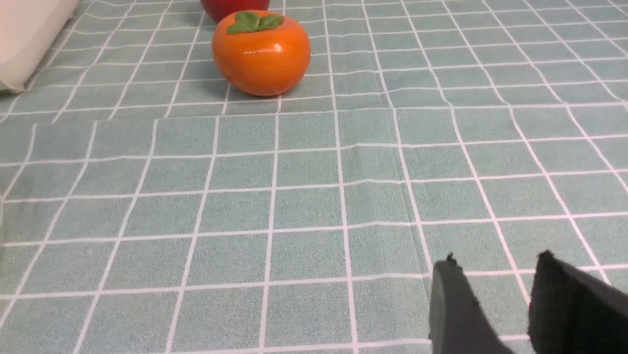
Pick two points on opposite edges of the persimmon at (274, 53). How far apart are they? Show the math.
True size ~ 8.2 cm
Opposite edges: (212, 53), (310, 53)
Size in pixels = 310 - 212 = 98 px
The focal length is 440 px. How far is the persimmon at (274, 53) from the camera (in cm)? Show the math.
Depth = focal length * true size / size in pixels = 440 * 8.2 / 98 = 36.8 cm
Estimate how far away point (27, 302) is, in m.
0.254
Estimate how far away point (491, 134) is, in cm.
35.4
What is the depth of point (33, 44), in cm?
41.7
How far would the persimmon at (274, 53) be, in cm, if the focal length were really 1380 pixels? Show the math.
Depth = focal length * true size / size in pixels = 1380 * 8.2 / 98 = 115.5 cm
